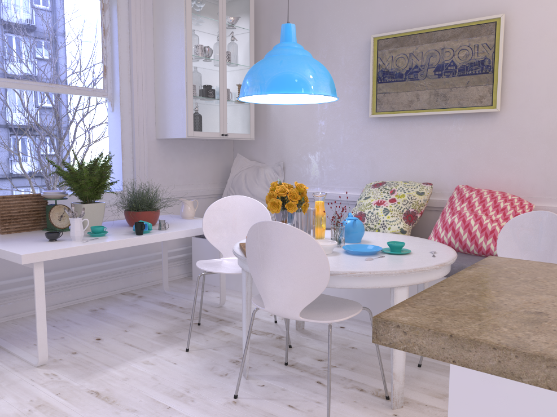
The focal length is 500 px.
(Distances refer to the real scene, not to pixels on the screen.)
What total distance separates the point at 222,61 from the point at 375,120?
1.38 metres

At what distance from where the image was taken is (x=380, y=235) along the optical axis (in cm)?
296

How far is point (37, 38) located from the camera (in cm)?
356

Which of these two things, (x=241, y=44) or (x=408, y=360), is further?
(x=241, y=44)

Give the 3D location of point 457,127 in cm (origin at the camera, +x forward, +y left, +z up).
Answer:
(358, -128, 58)

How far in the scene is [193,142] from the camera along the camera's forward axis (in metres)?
4.57

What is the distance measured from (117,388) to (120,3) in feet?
9.70

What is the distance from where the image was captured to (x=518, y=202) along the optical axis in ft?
10.4

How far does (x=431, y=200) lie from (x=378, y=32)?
137 centimetres

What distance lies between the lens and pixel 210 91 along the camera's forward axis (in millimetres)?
4155

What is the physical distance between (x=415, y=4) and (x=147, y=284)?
305 centimetres

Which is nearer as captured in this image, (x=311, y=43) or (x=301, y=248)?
(x=301, y=248)

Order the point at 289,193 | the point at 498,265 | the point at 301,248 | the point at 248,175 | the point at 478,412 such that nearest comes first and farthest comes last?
the point at 478,412 → the point at 498,265 → the point at 301,248 → the point at 289,193 → the point at 248,175

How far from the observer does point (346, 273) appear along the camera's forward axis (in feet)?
6.76

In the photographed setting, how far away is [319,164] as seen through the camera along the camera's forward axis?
436 centimetres

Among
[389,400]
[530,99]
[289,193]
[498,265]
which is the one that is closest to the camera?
[498,265]

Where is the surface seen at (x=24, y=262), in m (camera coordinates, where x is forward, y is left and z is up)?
(2.44, 1.24, -0.26)

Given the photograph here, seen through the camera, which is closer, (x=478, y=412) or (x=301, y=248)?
(x=478, y=412)

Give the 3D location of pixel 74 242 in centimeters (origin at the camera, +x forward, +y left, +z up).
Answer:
(276, 113, -19)

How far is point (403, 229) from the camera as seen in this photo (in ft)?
11.2

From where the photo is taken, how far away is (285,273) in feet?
6.59

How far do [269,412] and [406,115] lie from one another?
2.46 metres

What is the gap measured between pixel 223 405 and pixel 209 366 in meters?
0.42
